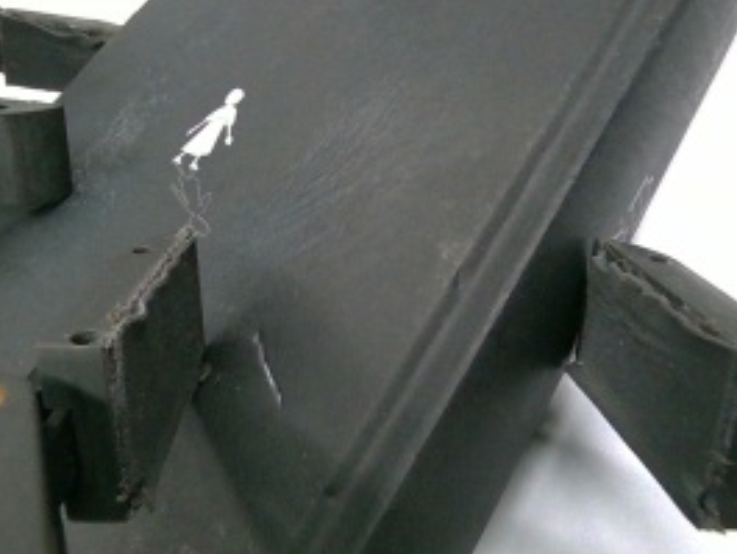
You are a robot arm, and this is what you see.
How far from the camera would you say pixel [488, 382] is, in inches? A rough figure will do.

About 4 inches.

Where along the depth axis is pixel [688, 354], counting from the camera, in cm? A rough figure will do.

It's roughly 7 centimetres from the lens.

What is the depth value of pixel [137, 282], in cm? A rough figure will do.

Roughly 8 centimetres.

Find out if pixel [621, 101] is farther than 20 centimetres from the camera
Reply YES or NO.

NO

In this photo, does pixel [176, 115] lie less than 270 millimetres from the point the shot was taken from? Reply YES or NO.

YES

